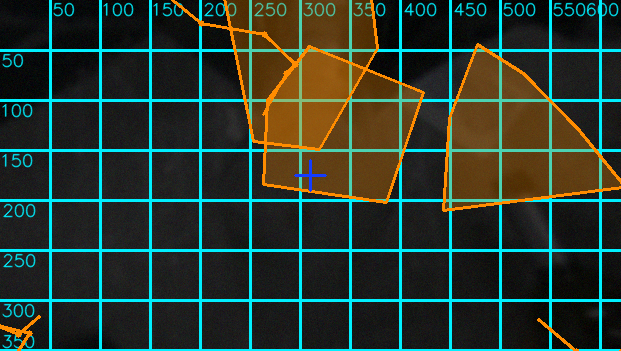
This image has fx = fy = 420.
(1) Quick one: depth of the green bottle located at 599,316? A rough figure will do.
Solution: 0.29 m
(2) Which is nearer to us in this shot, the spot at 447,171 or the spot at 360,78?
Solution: the spot at 360,78
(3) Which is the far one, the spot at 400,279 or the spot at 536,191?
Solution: the spot at 400,279
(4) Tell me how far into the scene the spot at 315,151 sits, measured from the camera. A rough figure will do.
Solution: 0.11 m
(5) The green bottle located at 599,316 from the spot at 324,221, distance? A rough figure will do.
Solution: 0.26 m
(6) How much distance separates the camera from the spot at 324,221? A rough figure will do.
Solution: 0.12 m
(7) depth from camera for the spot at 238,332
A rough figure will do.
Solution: 0.42 m
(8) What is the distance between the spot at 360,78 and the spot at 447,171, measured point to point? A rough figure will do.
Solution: 0.32 m
